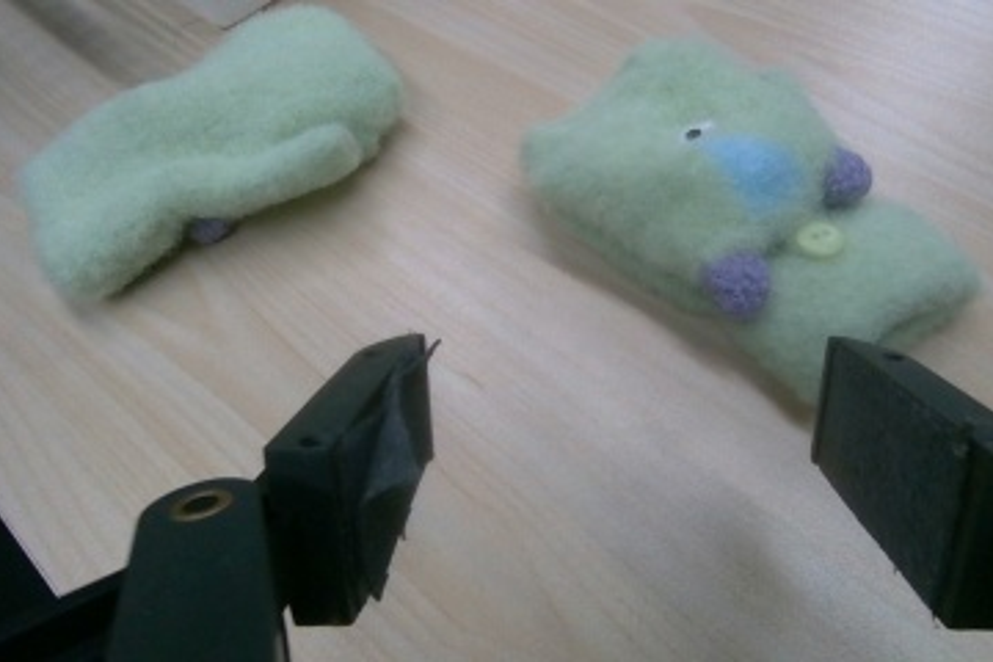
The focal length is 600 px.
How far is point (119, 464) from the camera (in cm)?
14.5
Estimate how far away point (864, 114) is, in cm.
18.9
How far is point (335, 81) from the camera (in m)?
0.18
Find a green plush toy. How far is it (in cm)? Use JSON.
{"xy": [696, 172], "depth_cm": 14.7}
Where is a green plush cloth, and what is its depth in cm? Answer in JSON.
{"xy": [224, 139], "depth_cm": 17.3}
